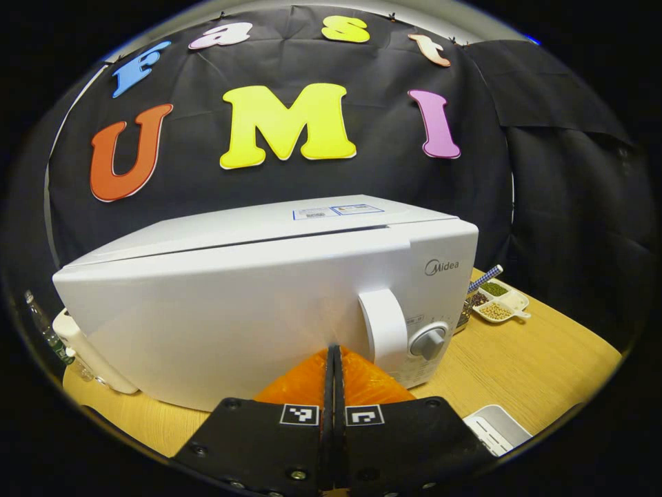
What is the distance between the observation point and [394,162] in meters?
0.56

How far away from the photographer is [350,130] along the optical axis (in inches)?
20.47

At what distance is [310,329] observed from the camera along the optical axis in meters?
0.13

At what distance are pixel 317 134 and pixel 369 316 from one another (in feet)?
1.79

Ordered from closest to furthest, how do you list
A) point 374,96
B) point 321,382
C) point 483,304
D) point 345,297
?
point 321,382 < point 345,297 < point 483,304 < point 374,96

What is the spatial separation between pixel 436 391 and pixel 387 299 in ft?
0.74

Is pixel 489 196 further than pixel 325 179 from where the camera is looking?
Yes

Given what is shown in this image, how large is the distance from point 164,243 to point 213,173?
16.39 inches

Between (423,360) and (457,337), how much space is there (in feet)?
0.60

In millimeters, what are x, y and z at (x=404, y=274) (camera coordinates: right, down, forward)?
(46, 18, 131)

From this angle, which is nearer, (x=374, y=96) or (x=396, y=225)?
(x=396, y=225)

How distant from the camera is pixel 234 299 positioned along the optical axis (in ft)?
0.37

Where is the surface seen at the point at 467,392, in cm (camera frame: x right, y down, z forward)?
(18.2, 22.0, 19.1)

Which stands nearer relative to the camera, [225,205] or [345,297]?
[345,297]

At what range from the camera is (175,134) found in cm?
38.7

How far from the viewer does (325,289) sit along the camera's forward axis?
0.402ft

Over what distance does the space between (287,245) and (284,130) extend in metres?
0.51

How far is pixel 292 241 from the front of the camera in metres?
0.12

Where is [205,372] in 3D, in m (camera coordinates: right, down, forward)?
(-0.101, 0.110, 0.127)

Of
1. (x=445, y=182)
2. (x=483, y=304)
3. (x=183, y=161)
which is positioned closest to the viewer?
(x=483, y=304)

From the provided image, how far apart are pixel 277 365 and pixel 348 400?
7.7cm

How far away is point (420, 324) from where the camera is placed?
15.3cm

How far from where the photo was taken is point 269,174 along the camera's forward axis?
0.50m
